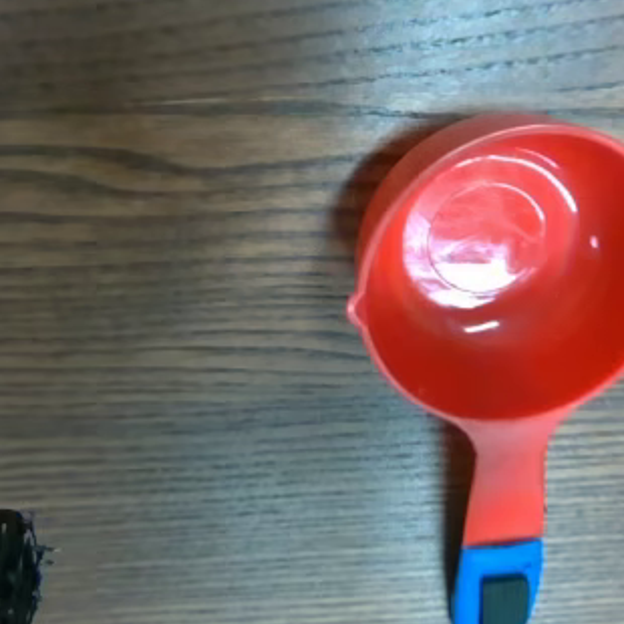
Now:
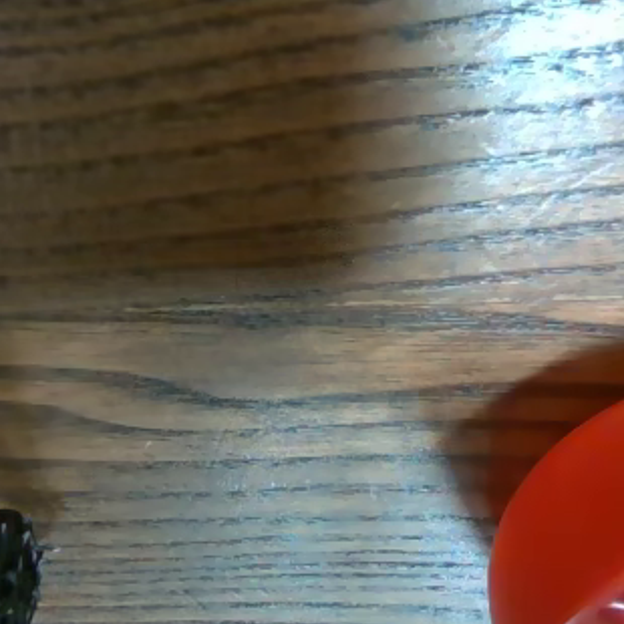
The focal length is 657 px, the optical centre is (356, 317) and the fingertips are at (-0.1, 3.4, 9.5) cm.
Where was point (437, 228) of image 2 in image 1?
[315, 48]
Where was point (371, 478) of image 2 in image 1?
[283, 226]
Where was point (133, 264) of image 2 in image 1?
[130, 74]
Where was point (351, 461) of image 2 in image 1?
[270, 214]
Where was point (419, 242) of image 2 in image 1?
[305, 57]
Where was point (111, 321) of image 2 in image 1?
[116, 112]
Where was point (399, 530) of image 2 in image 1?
[304, 267]
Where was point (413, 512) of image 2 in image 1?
[311, 253]
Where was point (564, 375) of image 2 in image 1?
[399, 148]
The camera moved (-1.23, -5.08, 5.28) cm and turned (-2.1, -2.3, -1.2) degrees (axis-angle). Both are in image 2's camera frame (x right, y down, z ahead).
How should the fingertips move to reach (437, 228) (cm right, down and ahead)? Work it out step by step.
In image 1: (315, 48)
Lens distortion: small
With the camera's turn undone = (315, 48) rotated by (2.1, 2.3, 1.2) degrees = (347, 19)
Parallax in y = 19 - 228 = -209 px
Pixels from centre = 19 - 317 = -298 px
Depth = (focal length * move down - pixels from centre * move ahead) / parallax = (657 * (-5.08) - (-298) * 5.28) / (-209) = (-3337.56 - (-1573.44)) / (-209) = -1764.12 / (-209) = 8.4 cm
Right of the camera = (x - centre x) * depth / focal length = (437 - 356) * 8.4 / 657 = 1.0 cm
Down from the camera = (y - centre y) * depth / focal length = (228 - 317) * 8.4 / 657 = -1.1 cm
From the fingertips = (right, down, depth) - fingertips = (1.0, -1.1, 8.4) - (-0.1, 3.4, 9.5) = (1.1, -4.5, -1.1) cm
Between the fingers? no
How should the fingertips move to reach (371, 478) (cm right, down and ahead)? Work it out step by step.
In image 1: (283, 226)
Lens distortion: small
With the camera's turn undone = (283, 226) rotated by (2.1, 2.3, 1.2) degrees = (311, 200)
Parallax in y = 200 - 478 = -278 px
Pixels from centre = 200 - 317 = -117 px
Depth = (focal length * move down - pixels from centre * move ahead) / parallax = (657 * (-5.08) - (-117) * 5.28) / (-278) = (-3337.56 - (-617.76)) / (-278) = -2719.8 / (-278) = 9.8 cm
Right of the camera = (x - centre x) * depth / focal length = (371 - 356) * 9.8 / 657 = 0.2 cm
Down from the camera = (y - centre y) * depth / focal length = (478 - 317) * 9.8 / 657 = 2.4 cm
From the fingertips = (right, down, depth) - fingertips = (0.2, 2.4, 9.8) - (-0.1, 3.4, 9.5) = (0.3, -1.0, 0.3) cm
Between the fingers? maybe
